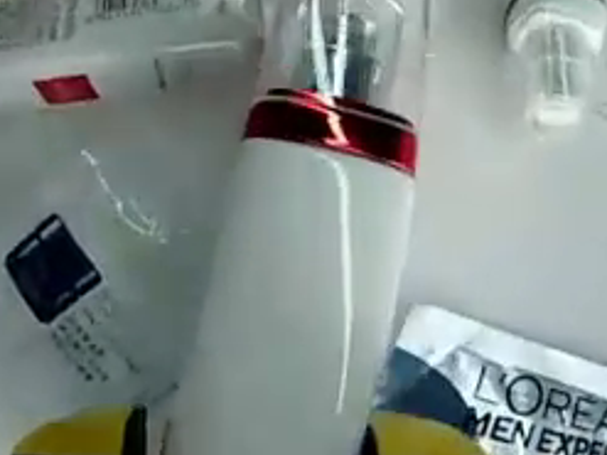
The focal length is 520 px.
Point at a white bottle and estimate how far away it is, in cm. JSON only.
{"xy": [271, 414], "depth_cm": 8.6}
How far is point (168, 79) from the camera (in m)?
0.123
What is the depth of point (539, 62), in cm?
12.6
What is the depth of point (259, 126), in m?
0.106
